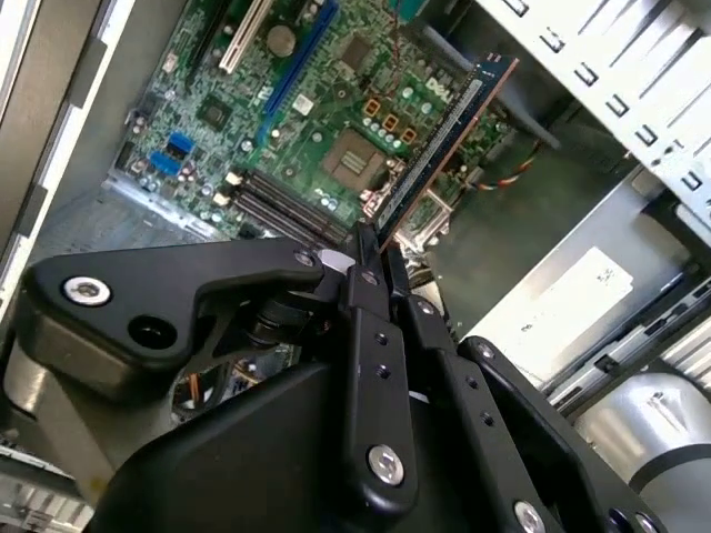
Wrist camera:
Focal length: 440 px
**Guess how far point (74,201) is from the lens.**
333 mm or so.

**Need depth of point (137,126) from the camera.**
Close to 339 mm.

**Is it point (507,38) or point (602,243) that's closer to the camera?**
Point (507,38) is nearer.

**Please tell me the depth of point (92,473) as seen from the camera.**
The camera is 62 mm from point (92,473).

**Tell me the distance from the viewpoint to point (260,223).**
Depth: 387 mm.

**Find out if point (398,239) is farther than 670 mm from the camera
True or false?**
false

